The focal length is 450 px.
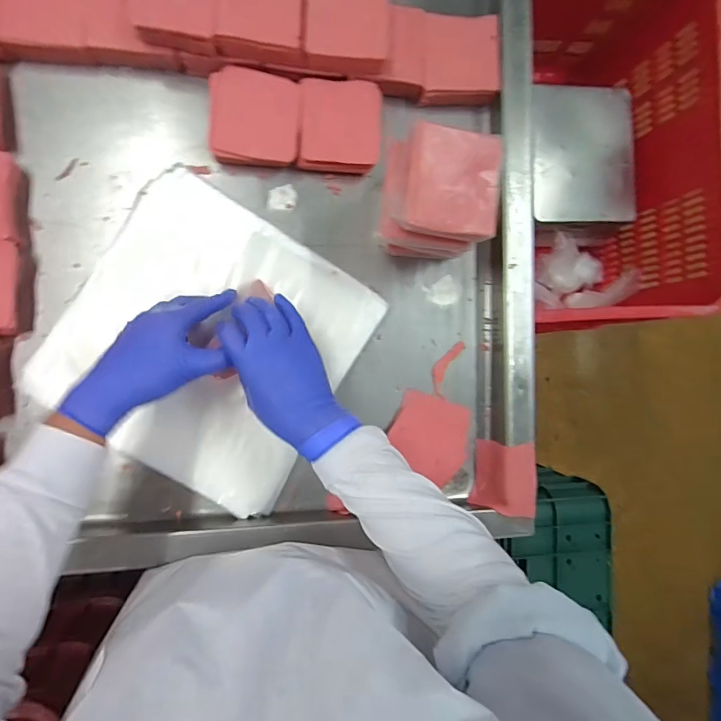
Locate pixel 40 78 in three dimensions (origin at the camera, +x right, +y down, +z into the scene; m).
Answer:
(-0.346, -0.305, 0.486)

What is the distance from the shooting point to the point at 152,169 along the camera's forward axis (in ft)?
1.73

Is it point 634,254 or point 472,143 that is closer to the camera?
point 472,143

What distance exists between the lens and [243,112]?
0.50 meters

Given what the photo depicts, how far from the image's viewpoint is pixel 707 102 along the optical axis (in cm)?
68.4

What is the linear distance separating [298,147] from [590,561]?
3.010 ft

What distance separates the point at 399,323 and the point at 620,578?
1738 mm

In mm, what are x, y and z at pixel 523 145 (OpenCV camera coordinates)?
(196, -259, 542)

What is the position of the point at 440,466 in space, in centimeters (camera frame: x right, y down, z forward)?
(9.7, 12.8, 54.3)

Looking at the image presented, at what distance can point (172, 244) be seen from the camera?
0.50 m

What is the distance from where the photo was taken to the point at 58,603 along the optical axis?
2.398 ft

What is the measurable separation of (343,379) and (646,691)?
1888mm

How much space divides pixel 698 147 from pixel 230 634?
886 mm

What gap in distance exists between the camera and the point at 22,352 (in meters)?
0.49

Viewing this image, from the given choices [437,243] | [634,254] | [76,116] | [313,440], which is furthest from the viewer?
[634,254]

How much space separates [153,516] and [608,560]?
0.86 metres

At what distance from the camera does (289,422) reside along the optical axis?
1.341ft

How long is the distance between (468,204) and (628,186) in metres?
0.52

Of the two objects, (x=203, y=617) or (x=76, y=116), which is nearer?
(x=203, y=617)

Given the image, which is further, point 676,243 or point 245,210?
point 676,243

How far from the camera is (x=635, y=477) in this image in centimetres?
165.9

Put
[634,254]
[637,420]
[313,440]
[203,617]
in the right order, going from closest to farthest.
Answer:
[203,617] < [313,440] < [634,254] < [637,420]

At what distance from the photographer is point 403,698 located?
0.691ft
